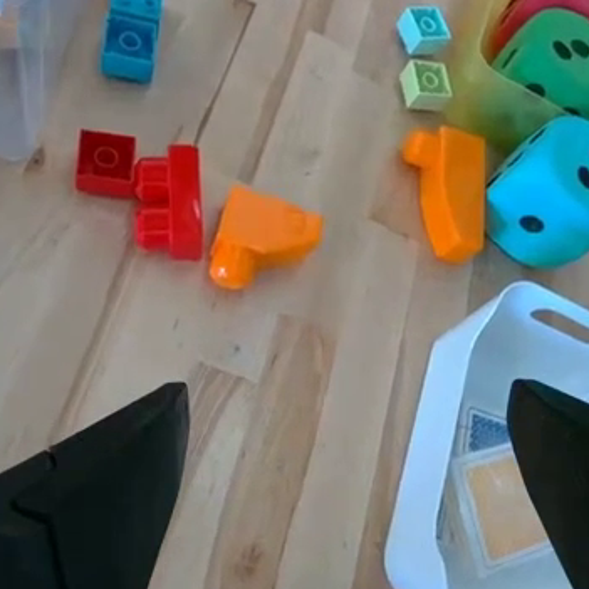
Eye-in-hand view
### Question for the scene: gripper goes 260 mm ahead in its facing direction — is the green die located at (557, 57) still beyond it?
yes

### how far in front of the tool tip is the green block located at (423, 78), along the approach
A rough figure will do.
37 cm

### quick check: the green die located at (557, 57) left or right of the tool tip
right

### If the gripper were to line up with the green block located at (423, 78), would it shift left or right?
right

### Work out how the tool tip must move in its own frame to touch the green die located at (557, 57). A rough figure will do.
right by 18 cm / up by 9 cm / forward by 34 cm

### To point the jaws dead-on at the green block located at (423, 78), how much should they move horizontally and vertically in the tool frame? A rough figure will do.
right by 8 cm / up by 8 cm

